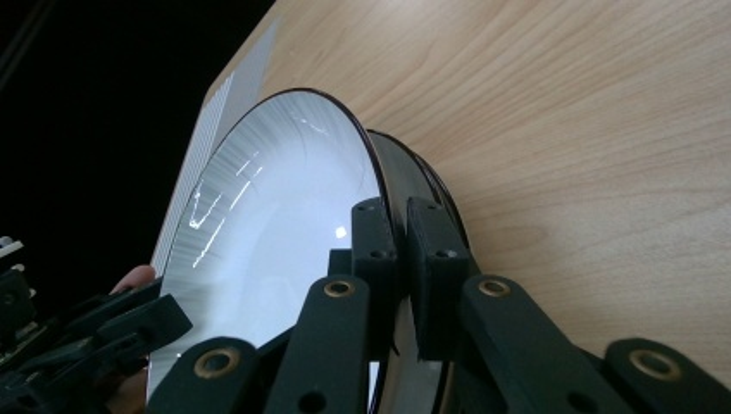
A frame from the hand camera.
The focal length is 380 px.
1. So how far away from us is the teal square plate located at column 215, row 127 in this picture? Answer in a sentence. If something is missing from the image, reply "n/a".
n/a
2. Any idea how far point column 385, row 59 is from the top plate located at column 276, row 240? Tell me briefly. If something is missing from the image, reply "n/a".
Approximately 14.7 cm.
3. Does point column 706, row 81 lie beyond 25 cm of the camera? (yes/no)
no
